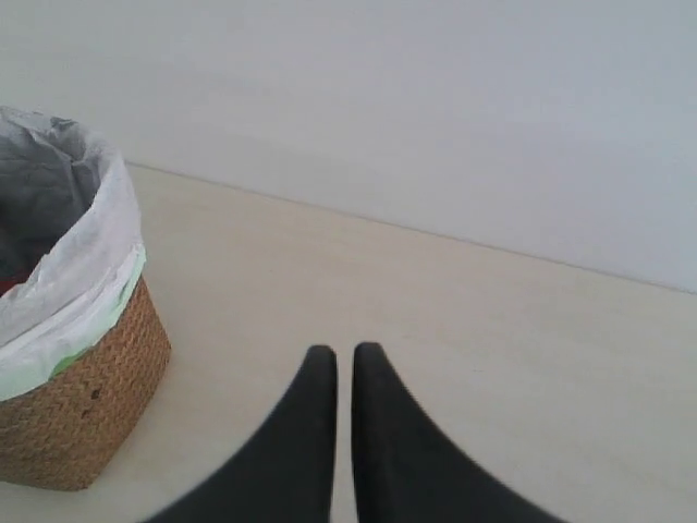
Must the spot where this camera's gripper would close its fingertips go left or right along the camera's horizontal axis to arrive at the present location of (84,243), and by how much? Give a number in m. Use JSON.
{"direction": "left", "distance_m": 0.166}

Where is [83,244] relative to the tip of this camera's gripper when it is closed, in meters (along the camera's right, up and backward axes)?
(-0.167, 0.029, -0.223)

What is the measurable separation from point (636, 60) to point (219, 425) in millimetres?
504

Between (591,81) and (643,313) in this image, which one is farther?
(643,313)

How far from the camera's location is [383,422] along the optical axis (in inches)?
3.29

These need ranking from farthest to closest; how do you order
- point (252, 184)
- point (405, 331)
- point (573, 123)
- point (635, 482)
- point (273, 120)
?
point (252, 184) > point (273, 120) > point (405, 331) > point (573, 123) > point (635, 482)

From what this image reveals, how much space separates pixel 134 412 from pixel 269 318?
0.559 feet

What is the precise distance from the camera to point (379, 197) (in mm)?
689

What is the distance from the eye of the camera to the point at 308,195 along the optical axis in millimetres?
730

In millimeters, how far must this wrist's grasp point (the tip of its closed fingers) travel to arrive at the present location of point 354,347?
460

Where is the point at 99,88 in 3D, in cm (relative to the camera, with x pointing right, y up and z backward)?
(-33.0, 20.1, -72.3)

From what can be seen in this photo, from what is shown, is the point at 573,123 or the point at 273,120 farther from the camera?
the point at 273,120

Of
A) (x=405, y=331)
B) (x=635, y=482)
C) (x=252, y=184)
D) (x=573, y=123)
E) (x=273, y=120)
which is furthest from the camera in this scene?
(x=252, y=184)

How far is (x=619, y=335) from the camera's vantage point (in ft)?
1.935

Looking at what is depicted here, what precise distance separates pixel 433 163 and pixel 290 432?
0.567 metres

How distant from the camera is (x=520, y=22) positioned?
48.4 centimetres

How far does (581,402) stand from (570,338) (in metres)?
0.078

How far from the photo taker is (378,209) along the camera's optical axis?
0.705 metres

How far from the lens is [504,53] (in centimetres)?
50.8

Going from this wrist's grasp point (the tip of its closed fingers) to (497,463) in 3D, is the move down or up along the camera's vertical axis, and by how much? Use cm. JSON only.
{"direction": "down", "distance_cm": 17.0}

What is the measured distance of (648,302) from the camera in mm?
622

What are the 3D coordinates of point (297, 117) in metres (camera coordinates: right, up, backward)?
(-0.059, 0.146, -0.643)

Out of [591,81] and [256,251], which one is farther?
[256,251]

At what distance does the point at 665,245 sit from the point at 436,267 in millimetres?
252

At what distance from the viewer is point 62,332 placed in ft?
1.167

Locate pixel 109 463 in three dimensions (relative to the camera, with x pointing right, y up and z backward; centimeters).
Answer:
(-21.4, -20.2, -48.9)

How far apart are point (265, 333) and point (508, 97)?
0.355m
